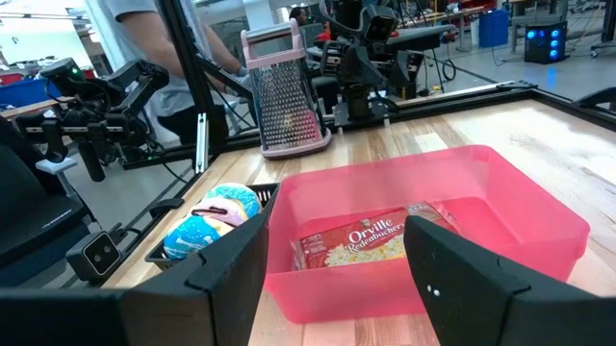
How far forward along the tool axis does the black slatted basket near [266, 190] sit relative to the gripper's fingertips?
Around 298 mm forward.
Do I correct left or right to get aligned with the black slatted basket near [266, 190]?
For the black slatted basket near [266, 190], it's left.
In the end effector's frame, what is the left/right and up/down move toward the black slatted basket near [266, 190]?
It's 70 mm left and 113 mm down in the gripper's frame.
